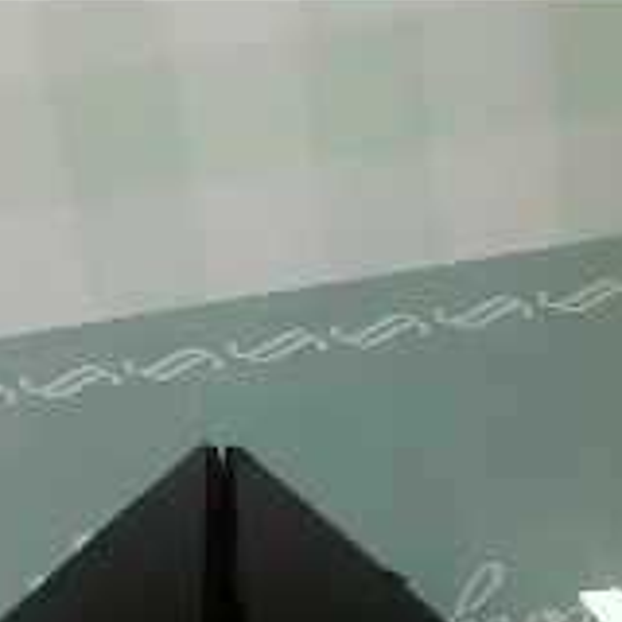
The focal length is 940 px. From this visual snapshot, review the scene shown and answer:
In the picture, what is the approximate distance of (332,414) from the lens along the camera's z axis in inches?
12.59

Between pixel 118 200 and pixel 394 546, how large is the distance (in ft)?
0.506

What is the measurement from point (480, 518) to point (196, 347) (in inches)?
4.64

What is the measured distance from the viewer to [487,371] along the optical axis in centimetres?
32.3

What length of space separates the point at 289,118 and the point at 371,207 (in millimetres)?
39

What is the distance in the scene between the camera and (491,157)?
1.009 feet

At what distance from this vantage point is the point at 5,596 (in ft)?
1.052

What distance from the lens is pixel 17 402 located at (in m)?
0.307

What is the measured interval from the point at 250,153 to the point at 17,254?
0.082 meters

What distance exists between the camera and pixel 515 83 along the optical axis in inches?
11.96

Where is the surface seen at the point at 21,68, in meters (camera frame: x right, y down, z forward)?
(-0.090, -0.076, 0.286)

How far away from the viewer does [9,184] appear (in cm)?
29.2

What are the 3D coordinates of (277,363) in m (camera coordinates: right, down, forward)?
(-0.011, 0.018, 0.314)

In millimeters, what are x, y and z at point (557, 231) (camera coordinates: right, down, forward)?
(81, -26, 315)

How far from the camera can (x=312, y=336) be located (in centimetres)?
31.4

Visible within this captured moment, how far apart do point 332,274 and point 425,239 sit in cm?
3.3

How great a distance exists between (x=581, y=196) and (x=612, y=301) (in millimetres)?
38

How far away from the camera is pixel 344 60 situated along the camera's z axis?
0.972 ft
